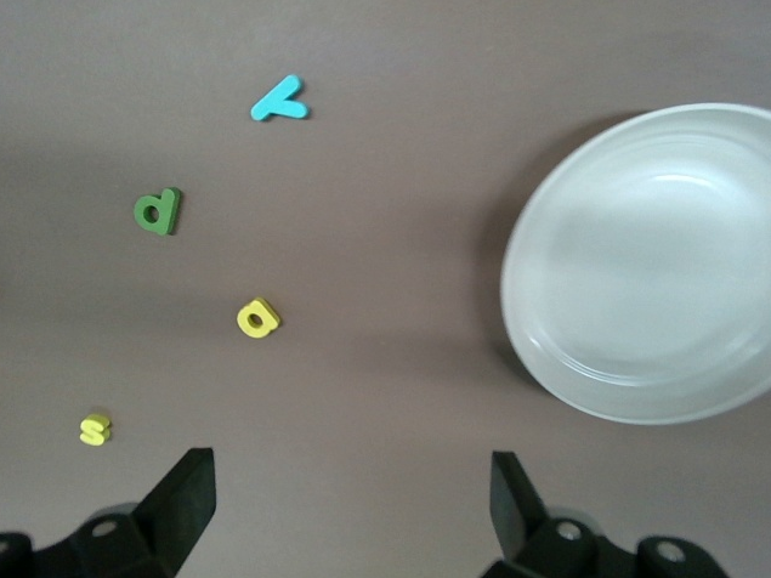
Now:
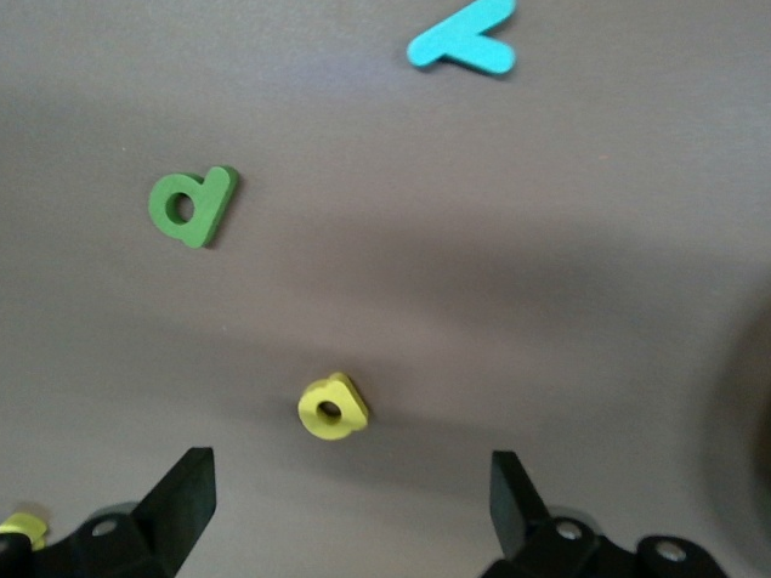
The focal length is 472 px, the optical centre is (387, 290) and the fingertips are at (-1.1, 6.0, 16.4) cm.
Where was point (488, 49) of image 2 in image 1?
[292, 106]
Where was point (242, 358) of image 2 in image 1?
[201, 296]
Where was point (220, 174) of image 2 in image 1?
[169, 192]
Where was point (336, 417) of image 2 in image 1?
[259, 323]
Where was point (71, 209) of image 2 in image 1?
[91, 222]
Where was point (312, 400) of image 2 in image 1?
[244, 314]
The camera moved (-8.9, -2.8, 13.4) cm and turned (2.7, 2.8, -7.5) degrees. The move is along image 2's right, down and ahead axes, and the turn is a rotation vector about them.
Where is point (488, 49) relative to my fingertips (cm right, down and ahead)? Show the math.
In image 1: (292, 106)
Lens distortion: small
Without the rotation = (292, 106) rotated by (-2.7, -2.8, 7.5) degrees = (293, 117)
Disparity in x = 293 - 488 = -195 px
Pixels from centre = 293 - 387 = -94 px
Depth = (focal length · move right - pixels from centre · move ahead) / disparity = (472 · (-8.9) - (-94) · 13.4) / (-195) = (-4200.8 - (-1259.6)) / (-195) = -2941.2 / (-195) = 15.1 cm
Right of the camera = (x - centre x) · depth / focal length = (488 - 387) · 15.1 / 472 = 3.2 cm
Down from the camera = (y - centre y) · depth / focal length = (49 - 290) · 15.1 / 472 = -7.7 cm
Offset = (right, down, depth) - fingertips = (3.2, -7.7, 15.1) - (-1.1, 6.0, 16.4) = (4.3, -13.7, -1.3) cm
Between the fingers? no
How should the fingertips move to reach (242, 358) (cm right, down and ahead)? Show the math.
In image 1: (201, 296)
Lens distortion: small
Without the rotation = (201, 296) rotated by (-2.7, -2.8, 7.5) degrees = (173, 292)
Disparity in x = 173 - 242 = -69 px
Pixels from centre = 173 - 387 = -214 px
Depth = (focal length · move right - pixels from centre · move ahead) / disparity = (472 · (-8.9) - (-214) · 13.4) / (-69) = (-4200.8 - (-2867.6)) / (-69) = -1333.2 / (-69) = 19.3 cm
Right of the camera = (x - centre x) · depth / focal length = (242 - 387) · 19.3 / 472 = -5.9 cm
Down from the camera = (y - centre y) · depth / focal length = (358 - 290) · 19.3 / 472 = 2.8 cm
Offset = (right, down, depth) - fingertips = (-5.9, 2.8, 19.3) - (-1.1, 6.0, 16.4) = (-4.8, -3.2, 2.9) cm
Between the fingers? no
